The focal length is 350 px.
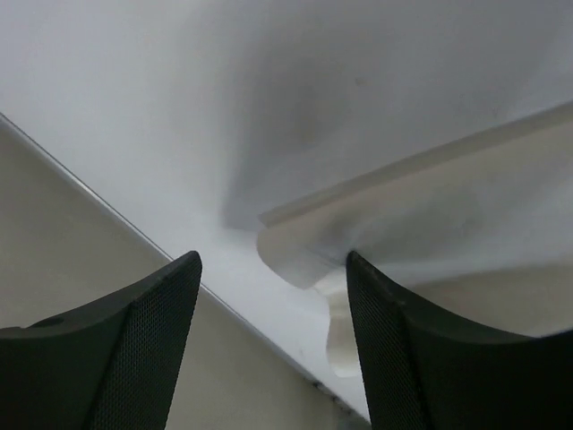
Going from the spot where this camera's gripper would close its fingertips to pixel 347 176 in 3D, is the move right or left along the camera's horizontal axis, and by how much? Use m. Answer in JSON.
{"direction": "right", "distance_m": 0.027}

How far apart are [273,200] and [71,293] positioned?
167 mm

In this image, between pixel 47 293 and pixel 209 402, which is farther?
pixel 209 402

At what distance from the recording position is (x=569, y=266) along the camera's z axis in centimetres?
11.5

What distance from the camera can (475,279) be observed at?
134mm

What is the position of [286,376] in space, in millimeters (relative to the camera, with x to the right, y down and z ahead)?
(0, 145, 321)

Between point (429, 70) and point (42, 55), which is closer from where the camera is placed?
point (429, 70)

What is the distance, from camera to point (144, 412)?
0.092 m

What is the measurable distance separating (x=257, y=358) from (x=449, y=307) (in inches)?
7.82

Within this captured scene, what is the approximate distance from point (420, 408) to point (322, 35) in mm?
89

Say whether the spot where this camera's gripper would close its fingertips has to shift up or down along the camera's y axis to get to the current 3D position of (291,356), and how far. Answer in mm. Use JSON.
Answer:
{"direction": "down", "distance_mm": 82}

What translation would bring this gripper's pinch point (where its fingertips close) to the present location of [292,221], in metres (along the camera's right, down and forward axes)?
(0.008, -0.015, -0.003)

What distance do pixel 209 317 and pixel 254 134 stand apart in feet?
0.637

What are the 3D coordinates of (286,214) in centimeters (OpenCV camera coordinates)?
(0.0, -0.2, 14.5)

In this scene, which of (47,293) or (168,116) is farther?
(47,293)

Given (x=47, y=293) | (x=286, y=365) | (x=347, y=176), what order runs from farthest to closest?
(x=286, y=365) > (x=47, y=293) > (x=347, y=176)

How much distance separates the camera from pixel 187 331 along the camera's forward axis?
130mm

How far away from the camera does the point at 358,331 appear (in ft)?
0.410

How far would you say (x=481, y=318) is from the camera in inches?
5.85

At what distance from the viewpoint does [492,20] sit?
0.076 m

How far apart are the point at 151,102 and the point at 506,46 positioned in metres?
0.109

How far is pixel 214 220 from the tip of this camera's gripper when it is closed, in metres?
0.035

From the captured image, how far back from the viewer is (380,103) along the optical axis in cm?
9.8

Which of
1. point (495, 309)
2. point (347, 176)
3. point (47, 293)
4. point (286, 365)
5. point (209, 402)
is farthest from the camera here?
point (286, 365)

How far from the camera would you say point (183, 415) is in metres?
0.257

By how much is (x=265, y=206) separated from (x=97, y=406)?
9.1 cm

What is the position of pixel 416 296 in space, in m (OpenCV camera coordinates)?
(0.036, 0.022, 0.097)
